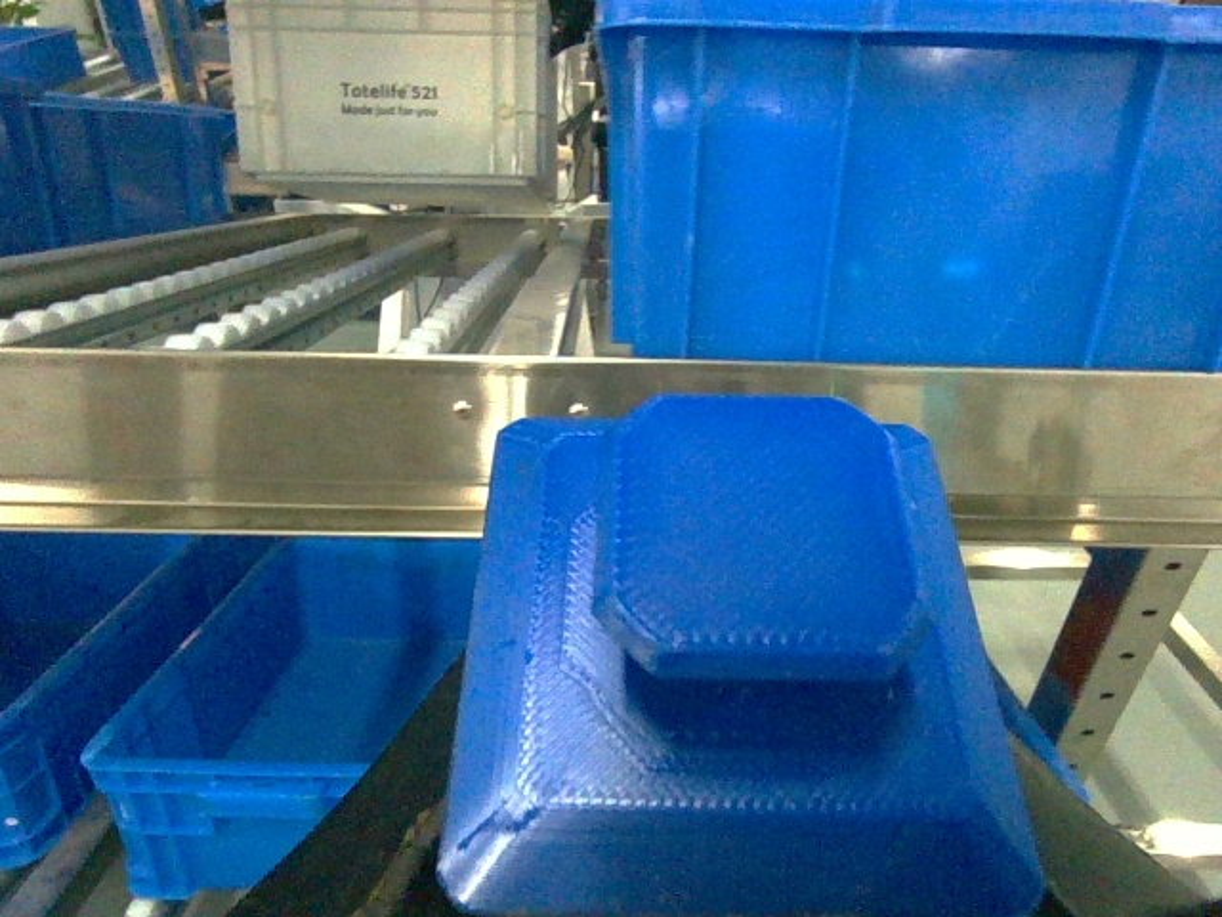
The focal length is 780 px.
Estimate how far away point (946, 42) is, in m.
0.32
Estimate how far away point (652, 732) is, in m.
0.06
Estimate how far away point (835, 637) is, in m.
0.06
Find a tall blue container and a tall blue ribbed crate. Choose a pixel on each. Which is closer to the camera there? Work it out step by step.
Tall blue container: at (728, 711), depth ≈ 6.1 cm
Tall blue ribbed crate: at (957, 182), depth ≈ 34.2 cm
Depths: 6.1 < 34.2
Closer to the camera: tall blue container
